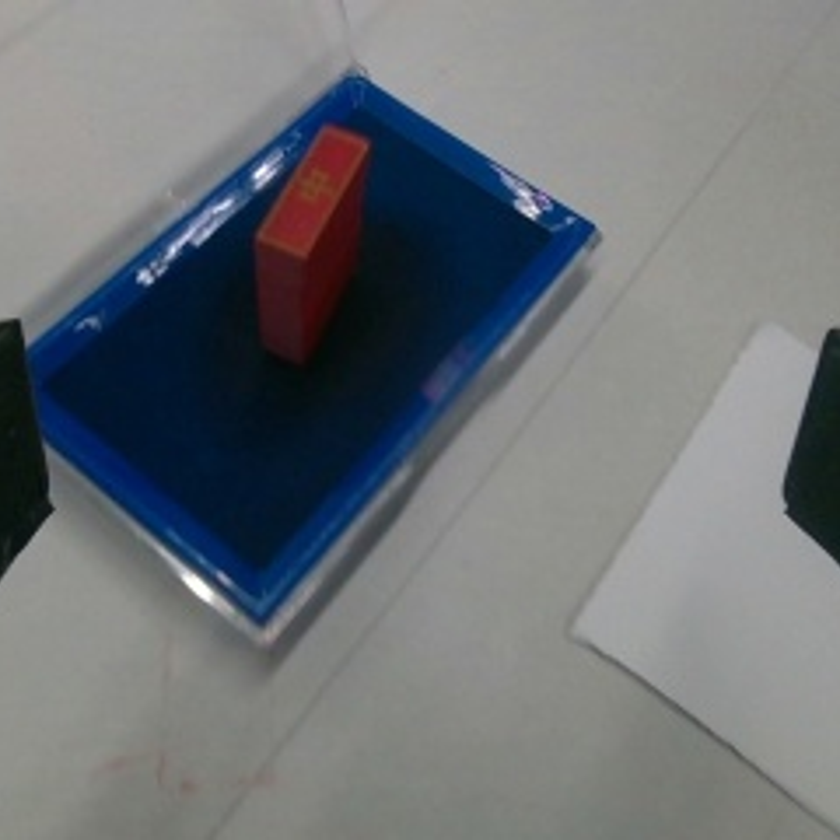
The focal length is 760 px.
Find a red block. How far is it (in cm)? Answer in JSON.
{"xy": [309, 232], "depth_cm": 14.7}
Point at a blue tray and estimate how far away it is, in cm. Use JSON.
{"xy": [243, 446], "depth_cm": 16.8}
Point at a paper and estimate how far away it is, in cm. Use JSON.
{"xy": [726, 610], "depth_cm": 17.6}
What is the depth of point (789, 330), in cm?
21.0
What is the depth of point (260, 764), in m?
0.16
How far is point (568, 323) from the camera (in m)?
0.20
